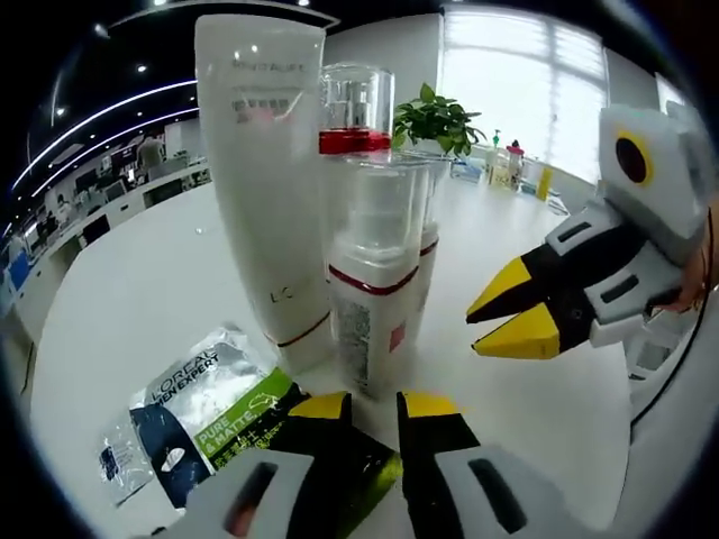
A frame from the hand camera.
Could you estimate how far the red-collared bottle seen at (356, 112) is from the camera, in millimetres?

Approximately 93 millimetres.

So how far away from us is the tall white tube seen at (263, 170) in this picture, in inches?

Approximately 3 inches.

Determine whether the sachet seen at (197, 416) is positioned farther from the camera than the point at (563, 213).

No.

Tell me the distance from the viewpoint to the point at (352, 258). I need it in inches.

Approximately 3 inches.

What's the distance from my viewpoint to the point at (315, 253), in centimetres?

Approximately 10 centimetres.

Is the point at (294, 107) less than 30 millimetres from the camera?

No.

